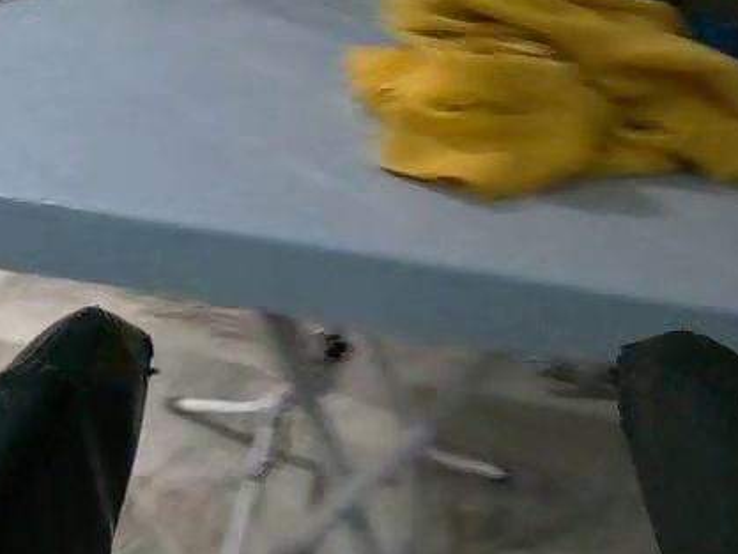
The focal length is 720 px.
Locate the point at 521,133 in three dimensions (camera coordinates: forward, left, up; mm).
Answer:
(431, -86, 82)

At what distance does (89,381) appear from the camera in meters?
0.07

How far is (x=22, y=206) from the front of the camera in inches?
13.70

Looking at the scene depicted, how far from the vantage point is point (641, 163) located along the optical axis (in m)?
0.48

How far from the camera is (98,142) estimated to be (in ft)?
1.38

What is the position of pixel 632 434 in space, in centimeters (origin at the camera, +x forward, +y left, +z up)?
(9.9, -3.5, -2.1)

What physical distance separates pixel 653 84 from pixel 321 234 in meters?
0.26

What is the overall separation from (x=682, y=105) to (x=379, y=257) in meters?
0.26

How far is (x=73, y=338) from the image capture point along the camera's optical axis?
82 millimetres

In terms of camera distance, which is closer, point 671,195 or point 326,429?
point 671,195

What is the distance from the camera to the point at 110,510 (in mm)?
81

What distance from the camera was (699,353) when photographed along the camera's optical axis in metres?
0.09

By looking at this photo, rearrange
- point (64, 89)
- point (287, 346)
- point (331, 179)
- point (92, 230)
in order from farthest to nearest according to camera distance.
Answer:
1. point (287, 346)
2. point (64, 89)
3. point (331, 179)
4. point (92, 230)

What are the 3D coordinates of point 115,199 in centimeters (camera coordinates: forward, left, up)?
(36.2, 12.8, 3.9)

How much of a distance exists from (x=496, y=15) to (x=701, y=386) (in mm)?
420

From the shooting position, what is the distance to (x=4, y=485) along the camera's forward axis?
0.06m

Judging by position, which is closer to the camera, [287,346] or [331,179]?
[331,179]

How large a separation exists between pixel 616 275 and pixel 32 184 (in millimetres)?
297

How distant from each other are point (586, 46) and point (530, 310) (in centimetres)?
20.3

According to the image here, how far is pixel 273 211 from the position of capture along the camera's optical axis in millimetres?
375

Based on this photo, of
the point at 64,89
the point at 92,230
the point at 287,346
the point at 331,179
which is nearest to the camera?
the point at 92,230

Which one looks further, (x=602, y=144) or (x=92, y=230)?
(x=602, y=144)

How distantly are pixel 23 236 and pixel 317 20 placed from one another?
53.2 centimetres
